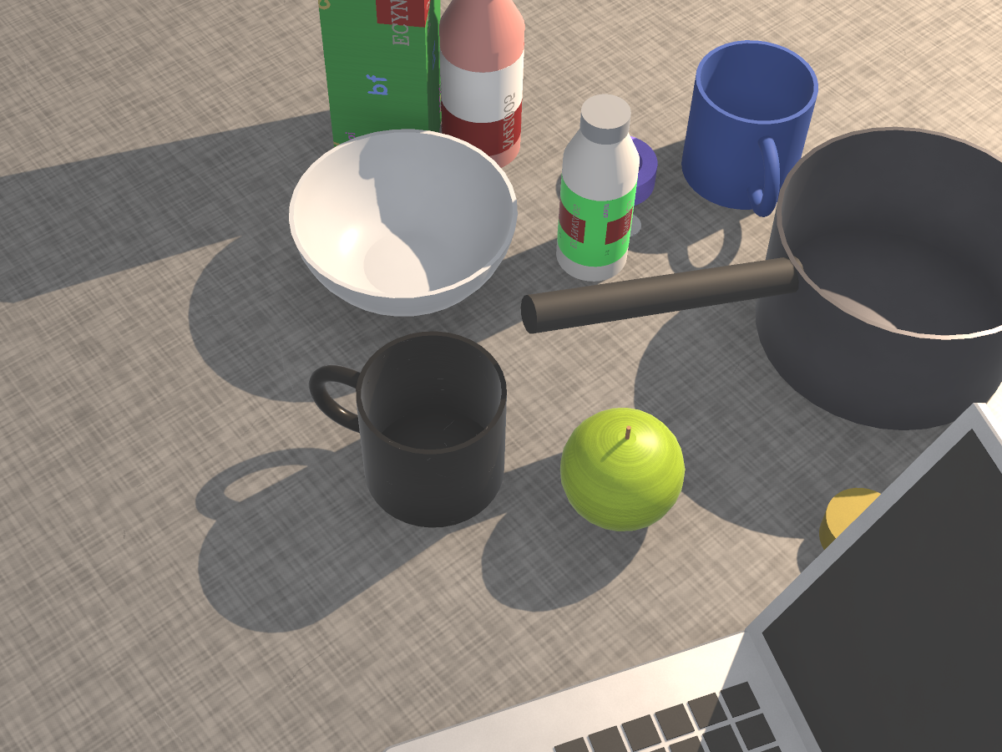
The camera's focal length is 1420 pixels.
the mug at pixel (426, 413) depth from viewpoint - 875 millimeters.
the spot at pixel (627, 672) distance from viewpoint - 767 millimeters.
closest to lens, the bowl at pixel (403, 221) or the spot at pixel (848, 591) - The spot at pixel (848, 591).
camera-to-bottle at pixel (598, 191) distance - 876 millimeters.
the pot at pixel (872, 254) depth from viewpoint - 957 millimeters.
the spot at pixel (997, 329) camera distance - 805 millimeters.
